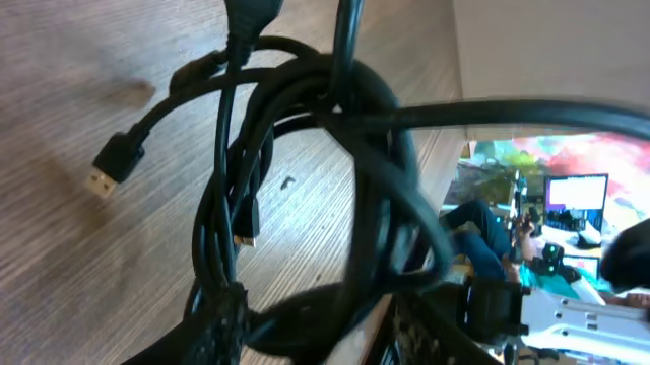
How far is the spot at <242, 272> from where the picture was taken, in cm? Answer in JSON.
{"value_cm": 24.1}

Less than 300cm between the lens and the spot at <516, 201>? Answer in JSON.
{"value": true}

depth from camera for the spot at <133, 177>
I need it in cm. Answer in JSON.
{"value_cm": 17.6}

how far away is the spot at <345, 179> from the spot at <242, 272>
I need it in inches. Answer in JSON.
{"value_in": 6.3}

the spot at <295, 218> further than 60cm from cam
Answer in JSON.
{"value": false}

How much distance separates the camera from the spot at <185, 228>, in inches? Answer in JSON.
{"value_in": 8.0}

